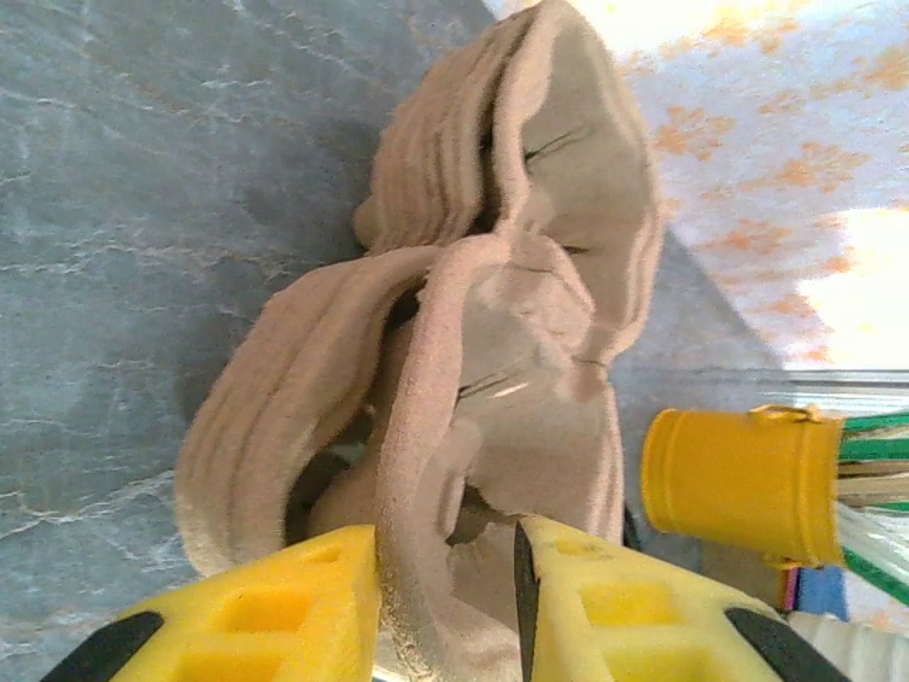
Scanning this image left to right, as in English, would you reach the yellow holder at column 739, row 483 before or after the centre? after
If the gripper is at the image centre, which way, left or right, must it move in the image to get away from the yellow holder at column 739, row 483? left
